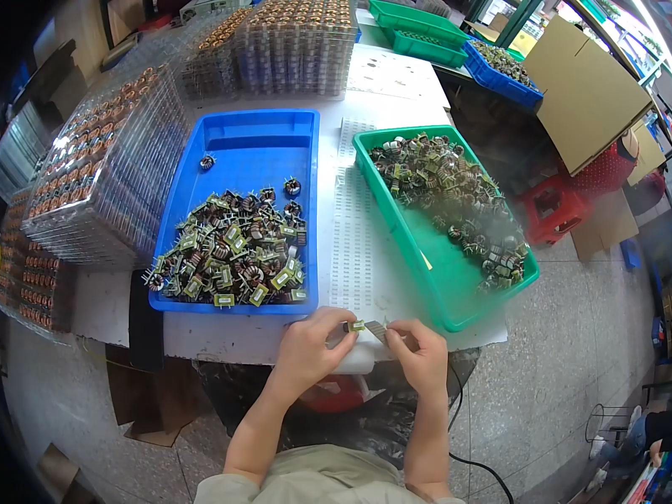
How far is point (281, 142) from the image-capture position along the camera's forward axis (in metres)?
0.481

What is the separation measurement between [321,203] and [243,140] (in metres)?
0.233

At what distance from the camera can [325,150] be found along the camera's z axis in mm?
480

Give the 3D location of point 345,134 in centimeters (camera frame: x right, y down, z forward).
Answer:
(1.3, -23.2, 47.6)

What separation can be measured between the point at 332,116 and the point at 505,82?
750mm

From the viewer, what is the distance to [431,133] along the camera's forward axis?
0.477 metres

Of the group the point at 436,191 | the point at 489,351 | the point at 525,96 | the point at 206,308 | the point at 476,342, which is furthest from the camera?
the point at 489,351

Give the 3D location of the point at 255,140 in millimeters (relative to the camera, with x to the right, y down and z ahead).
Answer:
(-171, -227, 480)

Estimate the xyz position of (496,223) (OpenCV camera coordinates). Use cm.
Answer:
(28.3, -5.3, 39.4)

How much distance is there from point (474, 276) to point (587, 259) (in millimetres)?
2094

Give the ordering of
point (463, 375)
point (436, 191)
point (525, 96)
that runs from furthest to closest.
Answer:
point (525, 96) > point (463, 375) > point (436, 191)

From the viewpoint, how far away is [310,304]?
0.322 meters

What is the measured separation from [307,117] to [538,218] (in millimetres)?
1645

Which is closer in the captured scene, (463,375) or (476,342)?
(476,342)

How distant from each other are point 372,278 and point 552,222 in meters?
1.672

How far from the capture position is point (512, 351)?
109.9 centimetres

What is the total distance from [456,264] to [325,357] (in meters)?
0.281

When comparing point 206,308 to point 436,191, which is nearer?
point 206,308

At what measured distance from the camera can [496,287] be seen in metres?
0.395

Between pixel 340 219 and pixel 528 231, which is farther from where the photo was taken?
pixel 528 231

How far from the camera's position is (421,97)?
60.1 cm

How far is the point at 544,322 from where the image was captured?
3.921ft

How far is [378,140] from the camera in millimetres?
452
